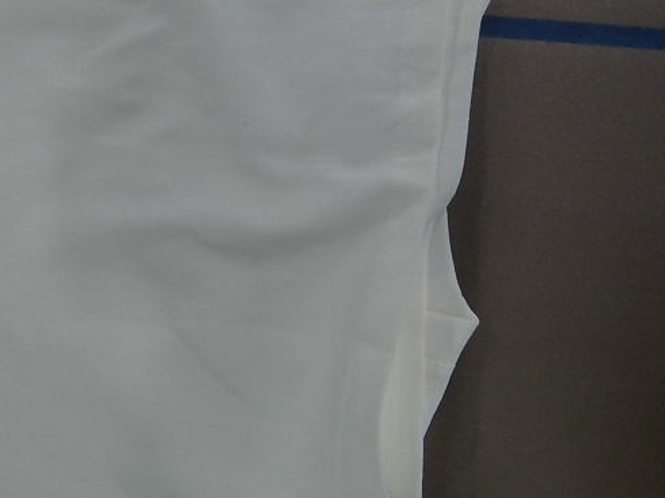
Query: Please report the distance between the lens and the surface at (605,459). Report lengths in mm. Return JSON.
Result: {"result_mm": 274}
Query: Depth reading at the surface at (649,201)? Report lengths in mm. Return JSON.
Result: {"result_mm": 279}
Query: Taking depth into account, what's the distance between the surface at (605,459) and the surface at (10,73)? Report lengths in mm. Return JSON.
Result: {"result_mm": 325}
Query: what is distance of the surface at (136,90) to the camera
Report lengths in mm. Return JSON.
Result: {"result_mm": 293}
